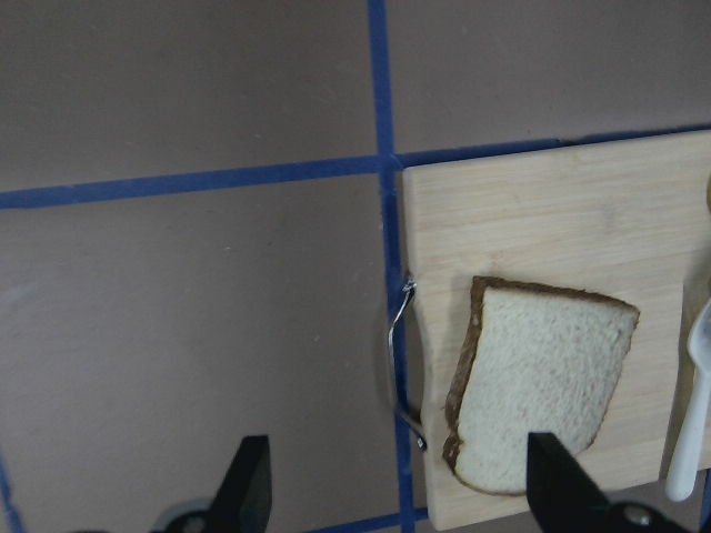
**I need to line up with the bread at pixel (544, 350). How far sideways?
[a] 10 cm right
[b] 10 cm left**
a

**Measured only along the gripper's pointing direction, how far away from the fingertips is the bread at pixel (544, 350)?
[a] 7 cm
[b] 15 cm**
b

